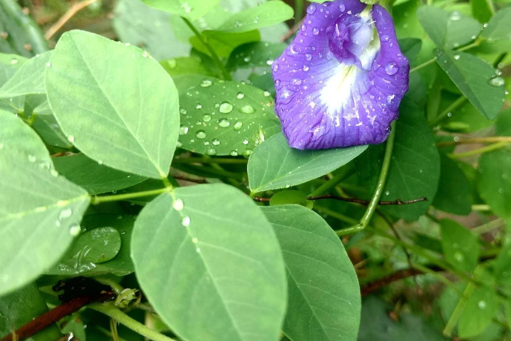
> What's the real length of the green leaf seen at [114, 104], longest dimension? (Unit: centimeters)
4.1
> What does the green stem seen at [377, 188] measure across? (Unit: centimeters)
0.2
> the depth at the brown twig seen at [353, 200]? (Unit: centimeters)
18.2
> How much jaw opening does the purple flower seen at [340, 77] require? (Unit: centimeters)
3.8
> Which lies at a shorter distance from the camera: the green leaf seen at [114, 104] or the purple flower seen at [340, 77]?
green leaf
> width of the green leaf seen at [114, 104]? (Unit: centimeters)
2.9
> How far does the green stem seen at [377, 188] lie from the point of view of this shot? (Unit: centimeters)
18.2
